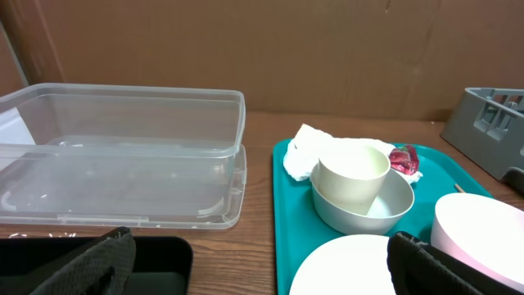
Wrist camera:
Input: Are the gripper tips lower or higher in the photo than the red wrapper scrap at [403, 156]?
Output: In the photo, the gripper tips appear lower than the red wrapper scrap at [403, 156].
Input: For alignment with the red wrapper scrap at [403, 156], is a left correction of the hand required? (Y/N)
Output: N
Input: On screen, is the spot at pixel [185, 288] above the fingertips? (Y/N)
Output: N.
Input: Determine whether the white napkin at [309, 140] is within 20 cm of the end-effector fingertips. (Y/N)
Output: N
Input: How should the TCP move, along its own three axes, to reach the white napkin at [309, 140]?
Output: Move 78 mm to the right, 114 mm down and 338 mm forward.
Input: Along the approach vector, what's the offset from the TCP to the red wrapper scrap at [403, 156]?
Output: 286 mm more.
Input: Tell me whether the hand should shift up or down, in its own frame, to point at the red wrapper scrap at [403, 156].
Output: Move the gripper down.
